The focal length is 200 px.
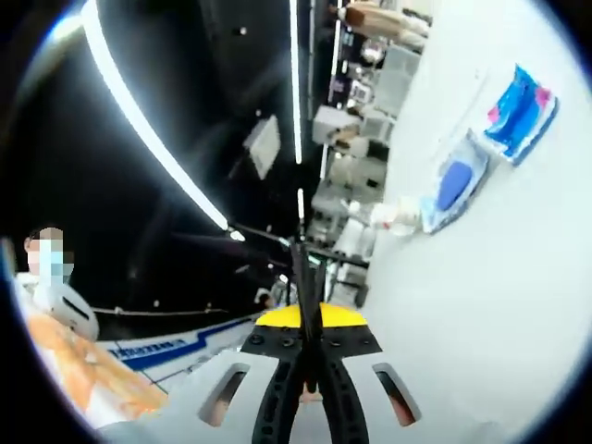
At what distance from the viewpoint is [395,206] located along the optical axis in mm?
447

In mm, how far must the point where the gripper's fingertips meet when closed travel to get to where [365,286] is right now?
625

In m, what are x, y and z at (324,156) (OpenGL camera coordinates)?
(0.475, 1.649, -5.288)

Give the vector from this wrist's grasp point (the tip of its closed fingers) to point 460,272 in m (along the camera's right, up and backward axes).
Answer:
(0.217, -0.029, -0.091)

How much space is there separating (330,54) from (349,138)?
3.206 metres

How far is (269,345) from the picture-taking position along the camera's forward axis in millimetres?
64

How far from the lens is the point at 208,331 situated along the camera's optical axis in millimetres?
2724

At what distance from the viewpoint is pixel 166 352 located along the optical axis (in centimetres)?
144.9

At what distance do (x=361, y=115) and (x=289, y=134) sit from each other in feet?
7.016

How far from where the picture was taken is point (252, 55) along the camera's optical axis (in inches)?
87.96

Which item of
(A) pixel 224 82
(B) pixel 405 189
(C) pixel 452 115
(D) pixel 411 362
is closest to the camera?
(D) pixel 411 362

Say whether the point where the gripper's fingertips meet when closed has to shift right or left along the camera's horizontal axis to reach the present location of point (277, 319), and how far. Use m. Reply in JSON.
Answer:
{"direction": "left", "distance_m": 0.026}

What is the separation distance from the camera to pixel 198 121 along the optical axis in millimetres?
2017

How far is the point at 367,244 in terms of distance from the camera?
6.608 feet

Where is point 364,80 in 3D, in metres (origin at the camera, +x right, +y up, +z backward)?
(1.104, 2.603, -2.983)

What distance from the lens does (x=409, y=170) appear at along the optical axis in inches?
23.78

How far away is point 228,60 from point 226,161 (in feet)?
5.300

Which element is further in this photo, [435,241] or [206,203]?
[206,203]

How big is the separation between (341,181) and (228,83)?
3766mm

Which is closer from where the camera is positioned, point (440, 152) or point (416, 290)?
point (416, 290)

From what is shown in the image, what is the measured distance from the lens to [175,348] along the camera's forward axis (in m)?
1.657

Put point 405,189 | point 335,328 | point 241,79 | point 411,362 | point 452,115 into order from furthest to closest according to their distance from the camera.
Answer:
point 241,79, point 405,189, point 452,115, point 411,362, point 335,328

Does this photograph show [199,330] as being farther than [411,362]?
Yes

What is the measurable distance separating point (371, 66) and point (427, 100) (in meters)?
2.879

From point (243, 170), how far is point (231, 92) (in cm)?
150.6

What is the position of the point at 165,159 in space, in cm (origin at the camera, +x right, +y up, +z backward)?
(-132.5, 52.7, -142.5)

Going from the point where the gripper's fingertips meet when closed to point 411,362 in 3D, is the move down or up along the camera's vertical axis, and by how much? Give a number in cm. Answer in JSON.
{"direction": "down", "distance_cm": 19.4}
